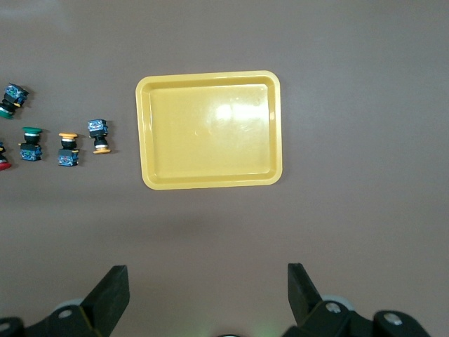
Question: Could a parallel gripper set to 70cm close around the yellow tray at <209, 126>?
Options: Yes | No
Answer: Yes

